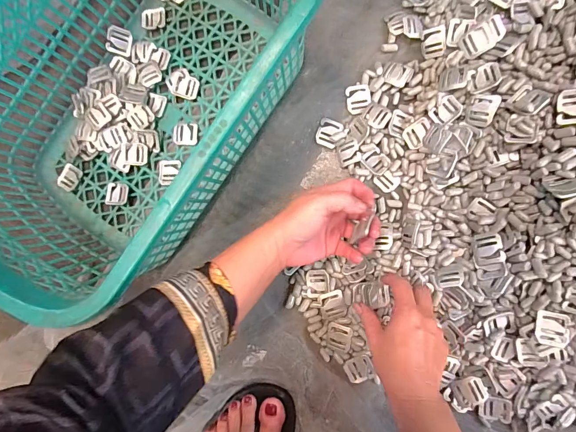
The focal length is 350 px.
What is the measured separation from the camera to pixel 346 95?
0.448m

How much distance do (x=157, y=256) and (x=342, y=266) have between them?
21.7 centimetres

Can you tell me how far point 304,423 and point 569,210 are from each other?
1.188ft

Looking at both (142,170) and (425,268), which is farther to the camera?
(142,170)

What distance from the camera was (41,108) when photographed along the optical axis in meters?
0.500

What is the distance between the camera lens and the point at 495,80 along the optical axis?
1.219 ft

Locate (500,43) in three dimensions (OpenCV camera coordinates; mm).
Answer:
(238, -193, 371)

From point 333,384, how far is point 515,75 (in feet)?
1.330

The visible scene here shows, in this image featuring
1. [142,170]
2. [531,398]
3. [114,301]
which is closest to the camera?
[114,301]

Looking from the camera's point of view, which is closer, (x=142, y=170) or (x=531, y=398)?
(x=531, y=398)

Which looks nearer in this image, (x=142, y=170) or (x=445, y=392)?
(x=445, y=392)

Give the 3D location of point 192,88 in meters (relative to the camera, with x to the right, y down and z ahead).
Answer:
(-0.128, -0.175, 0.491)

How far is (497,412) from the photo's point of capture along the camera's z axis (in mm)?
390

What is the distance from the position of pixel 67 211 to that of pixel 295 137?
337 millimetres

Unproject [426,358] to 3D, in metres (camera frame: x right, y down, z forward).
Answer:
(0.134, 0.136, 0.324)

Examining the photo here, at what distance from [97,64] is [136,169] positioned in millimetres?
156

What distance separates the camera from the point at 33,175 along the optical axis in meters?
0.522

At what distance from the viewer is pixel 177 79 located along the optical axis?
1.614 feet

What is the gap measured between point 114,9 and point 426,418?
605 mm

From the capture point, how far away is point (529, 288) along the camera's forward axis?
0.349m

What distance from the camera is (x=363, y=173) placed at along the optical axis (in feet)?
1.429

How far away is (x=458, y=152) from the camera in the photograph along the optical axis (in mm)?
387

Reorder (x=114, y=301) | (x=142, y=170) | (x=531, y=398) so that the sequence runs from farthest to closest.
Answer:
(x=142, y=170) → (x=531, y=398) → (x=114, y=301)
